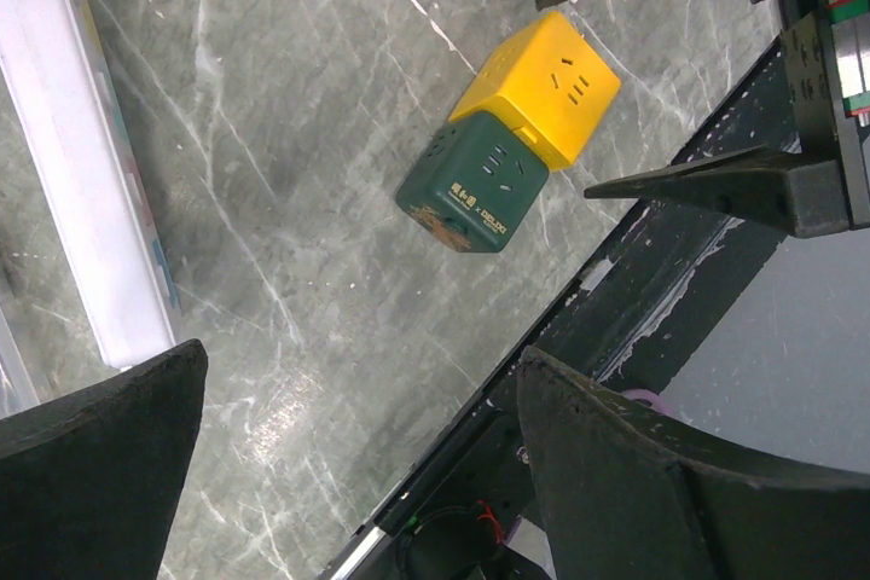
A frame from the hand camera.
Relative to the yellow cube at pixel (x=545, y=85), the gripper is on the left.
For the white power strip at pixel (x=44, y=36) versus the green cube at pixel (x=479, y=174) in the camera frame, the vertical direction is up.
In this photo, the way the white power strip at pixel (x=44, y=36) must go, left or right, to reach the green cube at pixel (x=479, y=174) is right.
